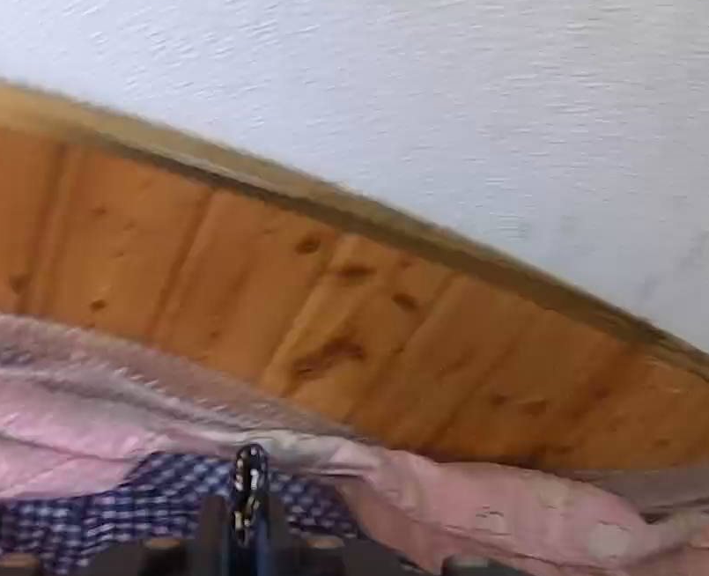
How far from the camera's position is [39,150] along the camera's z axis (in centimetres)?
32.1

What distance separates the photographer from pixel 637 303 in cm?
50.5

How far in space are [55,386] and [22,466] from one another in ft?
0.185

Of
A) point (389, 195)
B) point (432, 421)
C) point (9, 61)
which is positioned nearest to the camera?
point (9, 61)

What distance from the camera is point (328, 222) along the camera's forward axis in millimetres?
391

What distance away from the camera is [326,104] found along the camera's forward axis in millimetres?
353

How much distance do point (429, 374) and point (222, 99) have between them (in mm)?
258

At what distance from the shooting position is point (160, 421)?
0.414 meters

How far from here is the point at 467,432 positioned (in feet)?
1.786

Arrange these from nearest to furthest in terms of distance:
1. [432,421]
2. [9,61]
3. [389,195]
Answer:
1. [9,61]
2. [389,195]
3. [432,421]

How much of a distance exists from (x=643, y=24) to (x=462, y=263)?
20.1 cm

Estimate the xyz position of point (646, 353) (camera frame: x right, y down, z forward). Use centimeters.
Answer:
(25.8, 5.0, 53.2)

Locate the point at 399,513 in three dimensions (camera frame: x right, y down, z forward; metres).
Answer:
(0.039, 0.178, 0.501)

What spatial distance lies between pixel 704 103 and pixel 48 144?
1.386 feet

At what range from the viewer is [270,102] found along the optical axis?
1.133 feet

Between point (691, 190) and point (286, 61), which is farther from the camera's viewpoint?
point (691, 190)

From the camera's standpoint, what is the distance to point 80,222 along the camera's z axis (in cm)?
35.4

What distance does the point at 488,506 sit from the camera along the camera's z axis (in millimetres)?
525

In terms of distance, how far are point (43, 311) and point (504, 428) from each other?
385mm

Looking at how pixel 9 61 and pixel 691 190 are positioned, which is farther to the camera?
pixel 691 190

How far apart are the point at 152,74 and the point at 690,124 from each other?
35.4cm

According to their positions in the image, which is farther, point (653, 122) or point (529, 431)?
point (529, 431)

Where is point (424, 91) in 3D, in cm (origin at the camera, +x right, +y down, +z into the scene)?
(4.2, -11.2, 36.1)
